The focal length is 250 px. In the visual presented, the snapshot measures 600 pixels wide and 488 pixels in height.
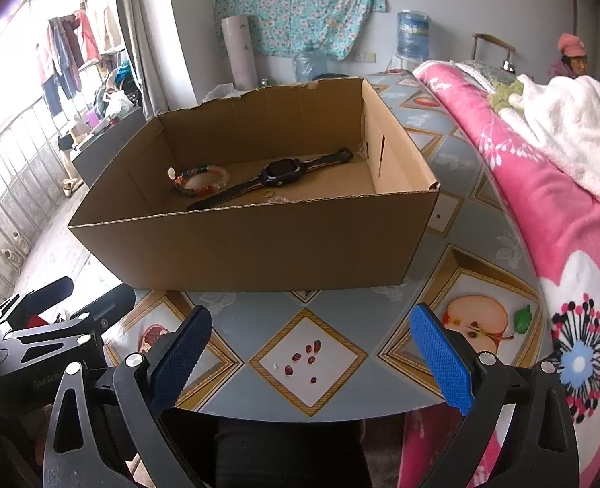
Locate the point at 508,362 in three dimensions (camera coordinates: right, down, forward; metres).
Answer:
(0.174, 0.102, 0.135)

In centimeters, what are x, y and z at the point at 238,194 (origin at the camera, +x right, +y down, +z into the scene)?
(-8.1, -6.4, 31.4)

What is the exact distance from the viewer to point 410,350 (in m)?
0.173

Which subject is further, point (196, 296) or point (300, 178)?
point (300, 178)

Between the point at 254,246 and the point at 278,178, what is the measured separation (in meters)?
0.164

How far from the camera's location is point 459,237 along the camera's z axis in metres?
0.222

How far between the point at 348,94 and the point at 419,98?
281 mm

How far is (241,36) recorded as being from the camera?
4.511 ft

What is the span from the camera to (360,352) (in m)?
0.179

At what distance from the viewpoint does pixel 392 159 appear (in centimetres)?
19.3

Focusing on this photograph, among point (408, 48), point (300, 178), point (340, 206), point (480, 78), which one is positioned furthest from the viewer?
point (408, 48)

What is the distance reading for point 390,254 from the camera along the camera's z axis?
0.556ft

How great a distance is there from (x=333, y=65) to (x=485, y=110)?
178.0 centimetres

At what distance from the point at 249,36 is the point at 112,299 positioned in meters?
2.155

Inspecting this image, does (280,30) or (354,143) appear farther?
(280,30)

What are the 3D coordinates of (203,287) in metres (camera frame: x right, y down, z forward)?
(-0.092, 0.041, 0.223)

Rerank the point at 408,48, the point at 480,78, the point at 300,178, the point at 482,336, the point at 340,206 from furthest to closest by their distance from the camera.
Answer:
1. the point at 408,48
2. the point at 480,78
3. the point at 300,178
4. the point at 482,336
5. the point at 340,206

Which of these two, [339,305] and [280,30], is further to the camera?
[280,30]

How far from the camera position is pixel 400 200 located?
5.05 inches

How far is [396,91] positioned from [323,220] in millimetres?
523

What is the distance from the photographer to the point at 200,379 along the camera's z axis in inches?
7.11

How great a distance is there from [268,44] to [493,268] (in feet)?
7.263

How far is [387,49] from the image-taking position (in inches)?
56.51
